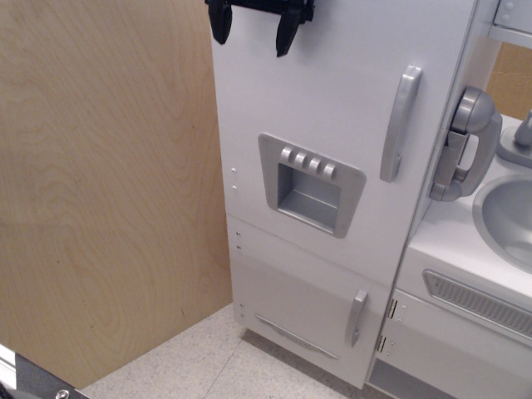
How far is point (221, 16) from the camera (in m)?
0.44
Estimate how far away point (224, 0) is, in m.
0.43
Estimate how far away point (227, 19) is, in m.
0.46
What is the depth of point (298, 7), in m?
0.43
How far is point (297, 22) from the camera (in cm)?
43.0
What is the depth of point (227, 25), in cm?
47.0
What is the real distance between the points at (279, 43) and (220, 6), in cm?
6.1
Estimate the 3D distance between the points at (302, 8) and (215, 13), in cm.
7.7
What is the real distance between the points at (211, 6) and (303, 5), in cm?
8.0
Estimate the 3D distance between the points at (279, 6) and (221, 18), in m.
0.05
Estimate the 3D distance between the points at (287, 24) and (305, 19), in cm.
1.7
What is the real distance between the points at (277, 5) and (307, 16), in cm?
2.7
